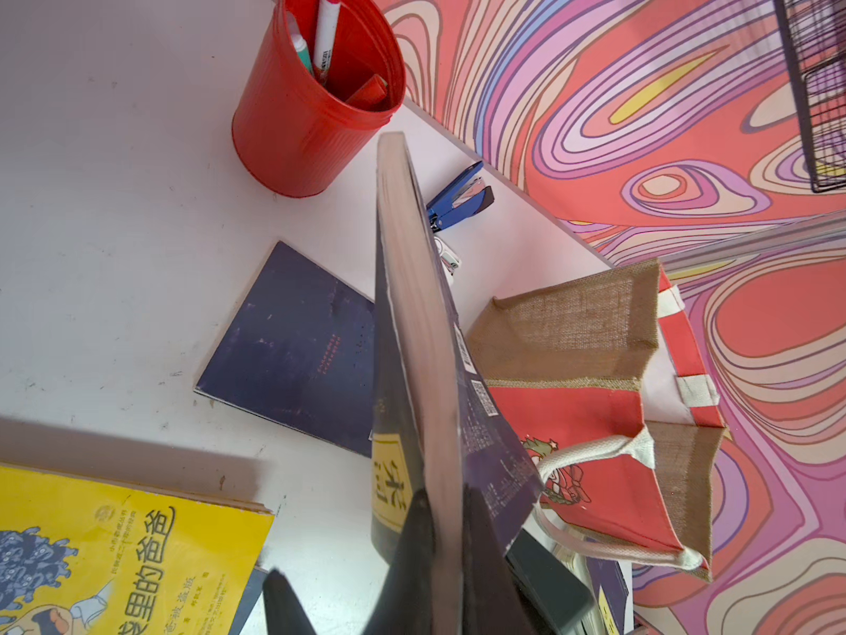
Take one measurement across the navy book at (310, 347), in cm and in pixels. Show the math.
Real span ≈ 14.7 cm
Edges: (282, 424), (336, 279)
Apparent span = √((336 − 282)² + (424 − 279)²) = 155 px
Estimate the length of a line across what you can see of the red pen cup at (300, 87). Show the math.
Real span ≈ 11.3 cm
Edges: (252, 69), (388, 121)
Apparent span = √((388 − 252)² + (121 − 69)²) = 146 px
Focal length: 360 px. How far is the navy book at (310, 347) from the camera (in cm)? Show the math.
Distance from the camera = focal length × real span ÷ apparent span = 360 × 14.7 ÷ 155 = 34.1 cm
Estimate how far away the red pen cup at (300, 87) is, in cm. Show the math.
Distance from the camera = focal length × real span ÷ apparent span = 360 × 11.3 ÷ 146 = 27.9 cm
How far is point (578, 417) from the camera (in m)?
0.339
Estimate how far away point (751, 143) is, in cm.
56.0
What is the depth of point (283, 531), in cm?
32.4
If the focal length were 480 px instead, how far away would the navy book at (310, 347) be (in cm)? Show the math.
Distance from the camera = focal length × real span ÷ apparent span = 480 × 14.7 ÷ 155 = 45.5 cm
